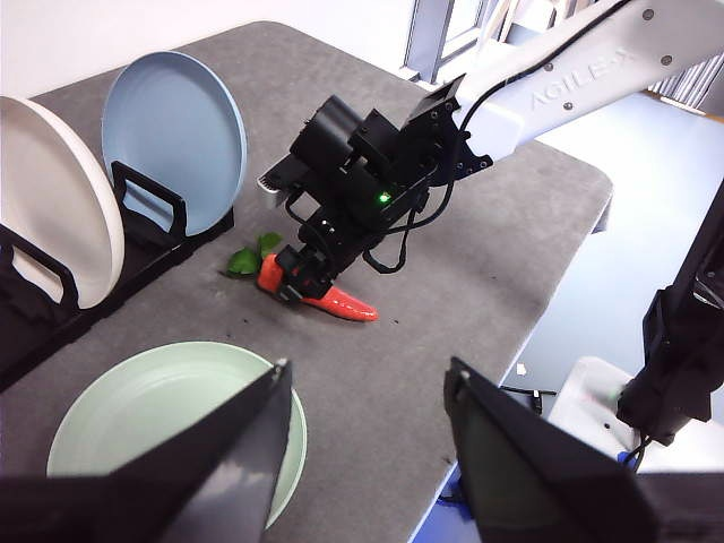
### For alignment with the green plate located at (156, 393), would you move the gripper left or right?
Left

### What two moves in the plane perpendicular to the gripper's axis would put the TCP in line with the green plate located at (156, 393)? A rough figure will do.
8 inches to the left, then 8 inches down

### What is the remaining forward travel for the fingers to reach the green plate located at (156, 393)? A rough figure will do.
11 inches

